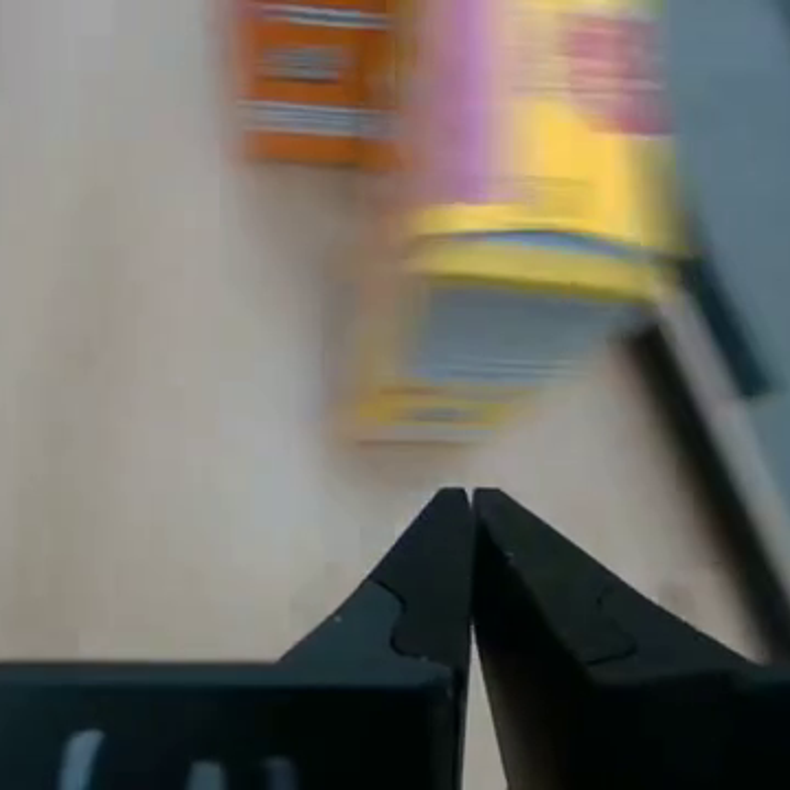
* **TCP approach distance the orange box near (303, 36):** 10.9 cm
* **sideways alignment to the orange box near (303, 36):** 3.7 cm to the left
